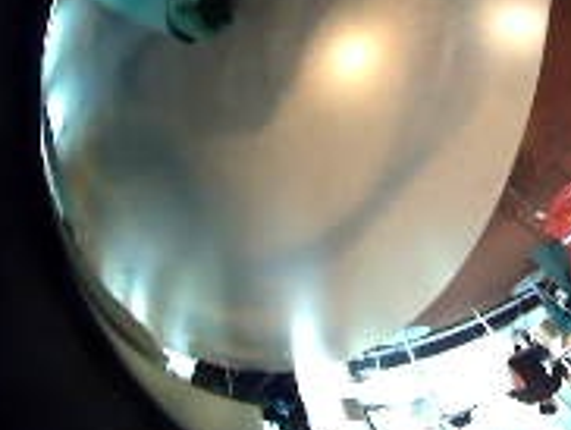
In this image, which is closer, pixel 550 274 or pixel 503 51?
pixel 503 51

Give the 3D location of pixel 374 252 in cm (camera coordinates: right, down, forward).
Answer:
(4.4, 2.1, 13.1)

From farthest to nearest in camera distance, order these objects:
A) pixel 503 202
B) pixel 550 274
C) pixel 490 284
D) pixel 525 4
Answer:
pixel 490 284, pixel 550 274, pixel 503 202, pixel 525 4

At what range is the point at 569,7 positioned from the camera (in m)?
0.18

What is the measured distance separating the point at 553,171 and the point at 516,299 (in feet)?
8.42

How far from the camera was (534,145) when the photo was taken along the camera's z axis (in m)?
0.72

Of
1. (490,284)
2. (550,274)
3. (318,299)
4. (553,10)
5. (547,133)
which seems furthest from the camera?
(490,284)

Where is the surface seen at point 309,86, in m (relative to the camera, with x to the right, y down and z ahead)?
(0.004, -0.038, 0.072)

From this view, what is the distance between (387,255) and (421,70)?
10.3 centimetres

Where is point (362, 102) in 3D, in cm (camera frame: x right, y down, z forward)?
(2.2, -3.6, 7.1)

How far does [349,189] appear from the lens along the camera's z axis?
100 millimetres

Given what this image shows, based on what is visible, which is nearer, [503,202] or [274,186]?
[274,186]

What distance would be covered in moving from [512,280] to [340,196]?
9.695 ft

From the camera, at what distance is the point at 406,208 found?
0.10 meters

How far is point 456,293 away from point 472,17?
2.45 m

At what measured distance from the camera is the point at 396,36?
5.3cm

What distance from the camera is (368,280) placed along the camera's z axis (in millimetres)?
153

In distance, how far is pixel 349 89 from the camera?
0.07m

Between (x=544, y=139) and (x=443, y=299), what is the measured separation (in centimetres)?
174.5

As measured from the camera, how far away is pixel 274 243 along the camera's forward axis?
131mm

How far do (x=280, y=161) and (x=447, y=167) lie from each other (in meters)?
0.07

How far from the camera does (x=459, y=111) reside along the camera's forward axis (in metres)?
0.07

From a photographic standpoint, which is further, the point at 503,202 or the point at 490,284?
the point at 490,284
